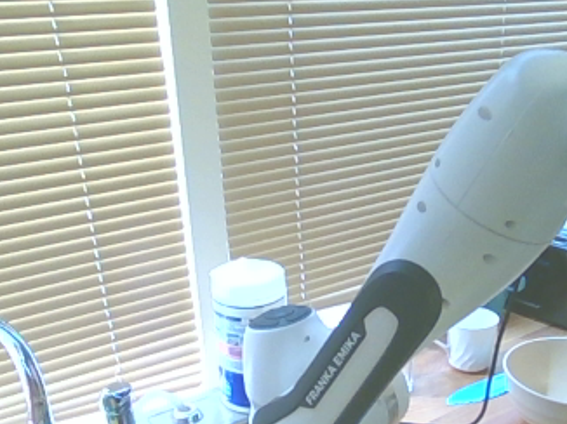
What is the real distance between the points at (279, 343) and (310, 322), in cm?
4.1
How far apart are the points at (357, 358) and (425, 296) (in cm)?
7.5
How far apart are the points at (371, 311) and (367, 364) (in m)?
0.043
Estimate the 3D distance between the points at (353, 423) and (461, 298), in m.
0.136
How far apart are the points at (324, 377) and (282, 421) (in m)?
0.064
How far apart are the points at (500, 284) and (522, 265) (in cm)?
2.2
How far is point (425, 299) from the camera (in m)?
0.512
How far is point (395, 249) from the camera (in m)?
0.532
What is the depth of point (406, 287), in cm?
51.3
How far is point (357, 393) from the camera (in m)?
0.553
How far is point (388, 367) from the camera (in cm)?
53.5
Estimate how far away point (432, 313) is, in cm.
51.6
